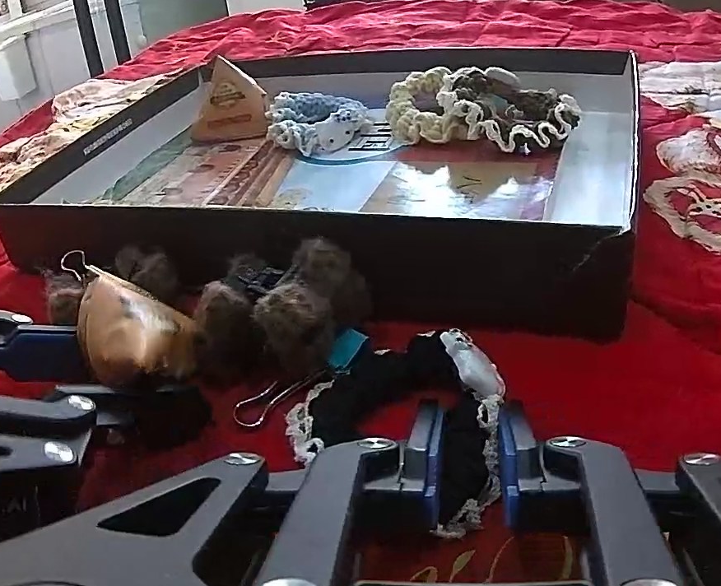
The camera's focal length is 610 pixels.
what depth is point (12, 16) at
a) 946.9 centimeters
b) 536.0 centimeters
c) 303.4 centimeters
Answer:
c) 303.4 centimeters
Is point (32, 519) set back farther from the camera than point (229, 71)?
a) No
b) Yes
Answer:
a) No
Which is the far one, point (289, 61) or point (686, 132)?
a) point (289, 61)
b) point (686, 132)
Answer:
a) point (289, 61)
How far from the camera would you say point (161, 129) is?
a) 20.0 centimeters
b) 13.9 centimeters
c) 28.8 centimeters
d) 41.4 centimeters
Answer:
d) 41.4 centimeters
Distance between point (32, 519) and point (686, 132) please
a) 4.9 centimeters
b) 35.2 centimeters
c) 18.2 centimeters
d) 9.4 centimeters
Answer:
b) 35.2 centimeters
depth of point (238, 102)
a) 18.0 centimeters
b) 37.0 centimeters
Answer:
b) 37.0 centimeters
